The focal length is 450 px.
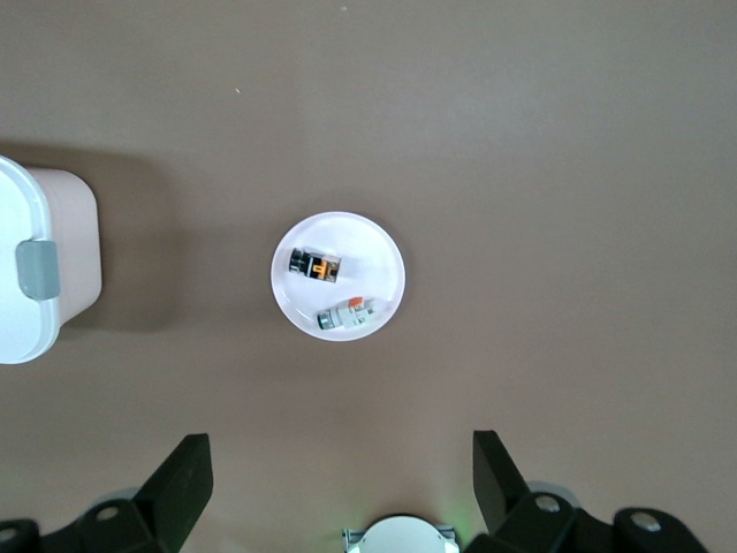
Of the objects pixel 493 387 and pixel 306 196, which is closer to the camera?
pixel 306 196

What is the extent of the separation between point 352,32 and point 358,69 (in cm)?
4.3

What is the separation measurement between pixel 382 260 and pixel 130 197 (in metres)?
0.36

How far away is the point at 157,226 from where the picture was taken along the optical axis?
0.62 meters

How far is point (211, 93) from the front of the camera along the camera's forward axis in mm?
574

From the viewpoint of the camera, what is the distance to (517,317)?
0.64 metres

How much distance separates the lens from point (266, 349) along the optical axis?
665mm

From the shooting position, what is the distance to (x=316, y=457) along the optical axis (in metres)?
0.71

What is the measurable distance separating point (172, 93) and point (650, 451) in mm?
875

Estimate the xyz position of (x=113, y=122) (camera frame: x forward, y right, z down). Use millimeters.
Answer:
(585, -341, -206)

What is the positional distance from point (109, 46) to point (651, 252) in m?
0.77

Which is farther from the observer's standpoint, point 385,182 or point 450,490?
point 450,490

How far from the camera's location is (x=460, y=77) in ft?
1.85

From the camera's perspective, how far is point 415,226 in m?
0.61

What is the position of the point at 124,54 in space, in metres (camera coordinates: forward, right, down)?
(0.564, -0.315, -0.286)

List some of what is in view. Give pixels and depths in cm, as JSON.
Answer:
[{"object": "small pale pink plate", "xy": [381, 248], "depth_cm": 61.4}, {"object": "white lidded box", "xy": [58, 230], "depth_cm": 49.8}, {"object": "orange switch", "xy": [317, 269], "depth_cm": 59.2}]

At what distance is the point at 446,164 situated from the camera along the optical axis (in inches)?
23.27
